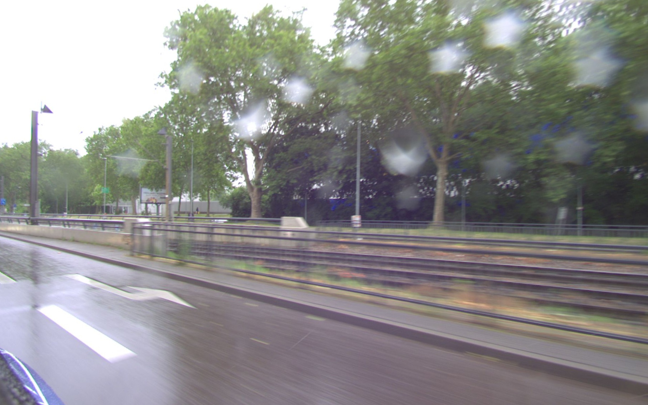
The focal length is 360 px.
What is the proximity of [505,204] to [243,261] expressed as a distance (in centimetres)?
2703

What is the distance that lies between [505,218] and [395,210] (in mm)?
11129

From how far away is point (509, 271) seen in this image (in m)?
10.5

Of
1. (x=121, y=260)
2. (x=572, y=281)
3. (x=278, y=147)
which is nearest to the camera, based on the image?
(x=572, y=281)

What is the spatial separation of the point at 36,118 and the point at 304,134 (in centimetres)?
2985

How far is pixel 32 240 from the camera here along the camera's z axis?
17236mm

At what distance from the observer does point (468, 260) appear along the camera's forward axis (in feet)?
41.1

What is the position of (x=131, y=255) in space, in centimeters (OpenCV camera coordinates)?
(-567, 152, 1030)

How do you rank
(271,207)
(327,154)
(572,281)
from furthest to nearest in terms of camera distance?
(271,207) → (327,154) → (572,281)

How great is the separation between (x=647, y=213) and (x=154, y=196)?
54.8 m

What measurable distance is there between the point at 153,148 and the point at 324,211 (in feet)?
75.8

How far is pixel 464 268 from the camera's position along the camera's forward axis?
1008 centimetres

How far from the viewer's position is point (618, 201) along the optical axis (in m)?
28.3

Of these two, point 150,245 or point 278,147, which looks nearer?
point 150,245

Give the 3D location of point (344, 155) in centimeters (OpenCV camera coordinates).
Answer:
(189, -418, 3293)

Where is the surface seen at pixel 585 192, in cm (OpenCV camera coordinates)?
(2338, -89, 3251)

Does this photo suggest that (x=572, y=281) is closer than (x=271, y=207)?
Yes

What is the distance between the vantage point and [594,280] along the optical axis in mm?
8357

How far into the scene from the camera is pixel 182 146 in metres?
44.0

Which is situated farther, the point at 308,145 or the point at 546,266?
the point at 308,145

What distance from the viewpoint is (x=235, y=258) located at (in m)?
13.6

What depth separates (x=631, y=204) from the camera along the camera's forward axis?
91.0ft

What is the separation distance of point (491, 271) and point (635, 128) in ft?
69.4
